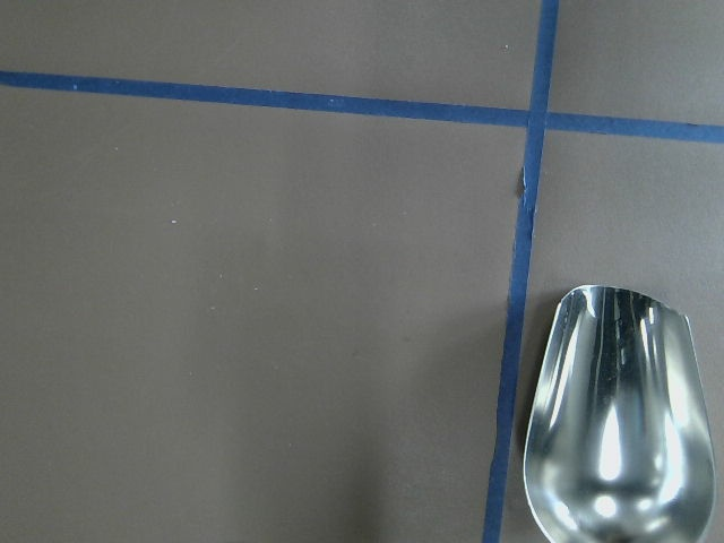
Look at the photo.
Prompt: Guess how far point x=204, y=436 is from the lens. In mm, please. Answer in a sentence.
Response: The camera is separated from point x=204, y=436 by 327 millimeters.

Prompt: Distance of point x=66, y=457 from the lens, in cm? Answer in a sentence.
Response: In camera coordinates, point x=66, y=457 has a depth of 33.5 centimeters.

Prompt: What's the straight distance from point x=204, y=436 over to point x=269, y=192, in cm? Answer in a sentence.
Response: Point x=269, y=192 lies at a distance from point x=204, y=436 of about 15.7 centimeters.

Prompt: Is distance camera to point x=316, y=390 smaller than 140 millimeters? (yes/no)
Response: No.

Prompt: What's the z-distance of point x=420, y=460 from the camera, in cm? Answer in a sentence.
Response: The z-distance from the camera to point x=420, y=460 is 31.7 centimeters.

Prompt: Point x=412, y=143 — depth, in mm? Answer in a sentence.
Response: Point x=412, y=143 appears at a camera distance of 315 millimeters.

